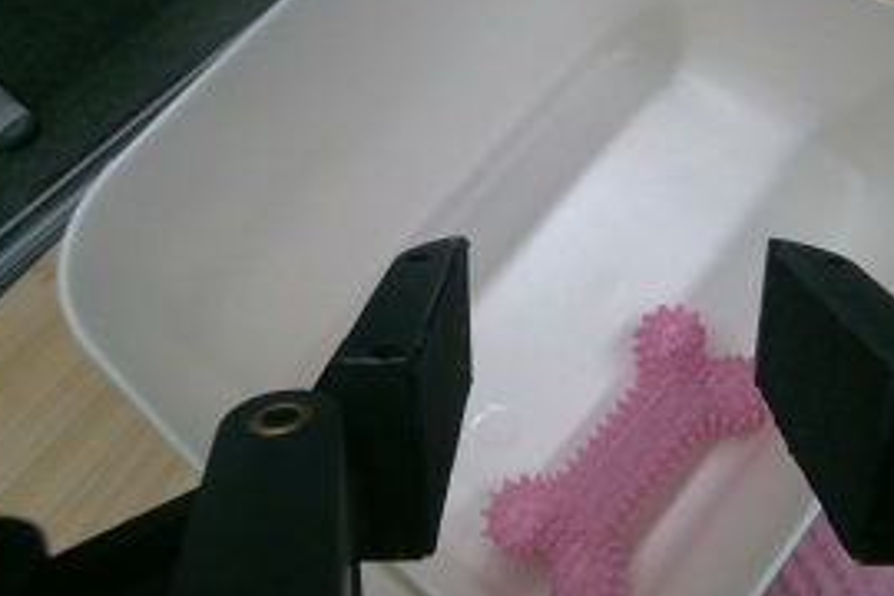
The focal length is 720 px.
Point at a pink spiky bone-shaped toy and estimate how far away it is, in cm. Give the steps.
Location: (557, 514)
Edge pixels: (551, 560), (723, 358)
Span in pixels = sqrt((723 - 551)**2 + (560 - 358)**2) = 265 px
Actual span ~ 9.6 cm
Depth = focal length * actual span / span in pixels = 720 * 9.6 / 265 = 26.1 cm
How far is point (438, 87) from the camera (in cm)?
27.7
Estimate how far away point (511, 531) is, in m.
0.255
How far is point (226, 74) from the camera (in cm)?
19.6
